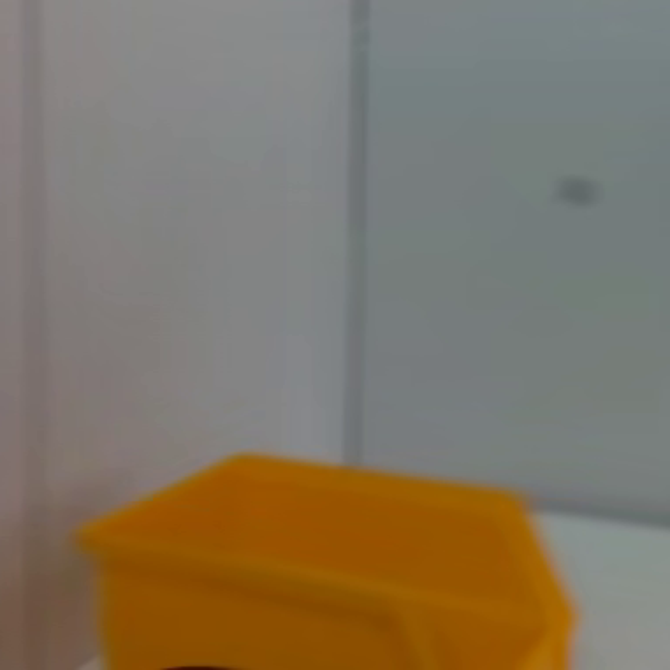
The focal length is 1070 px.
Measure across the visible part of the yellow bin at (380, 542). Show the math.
Physical size ≈ 22.3 cm
Edge pixels: (99, 562), (547, 562)
Size in pixels = 547 − 99 = 448 px
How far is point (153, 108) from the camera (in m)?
0.70
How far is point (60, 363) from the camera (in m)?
0.62
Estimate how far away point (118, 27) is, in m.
0.66
